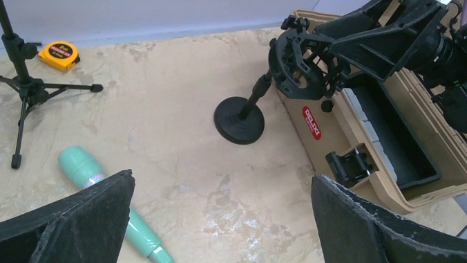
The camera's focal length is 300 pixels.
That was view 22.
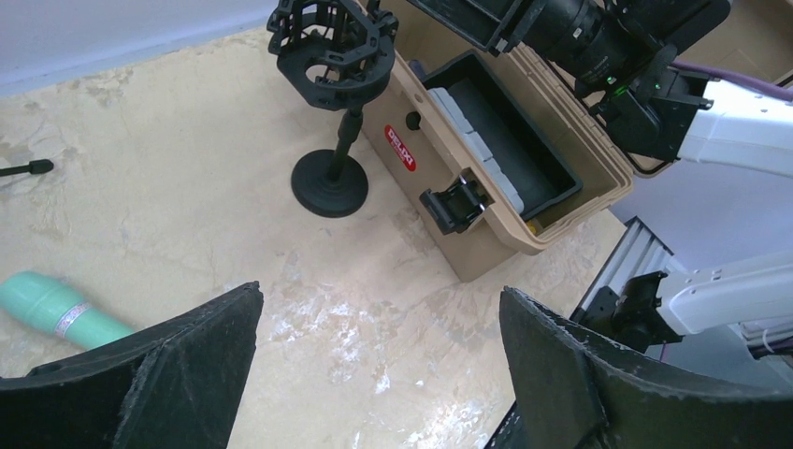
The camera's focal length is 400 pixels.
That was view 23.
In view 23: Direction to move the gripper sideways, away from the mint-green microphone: right.
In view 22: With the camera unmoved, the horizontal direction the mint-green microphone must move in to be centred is right.
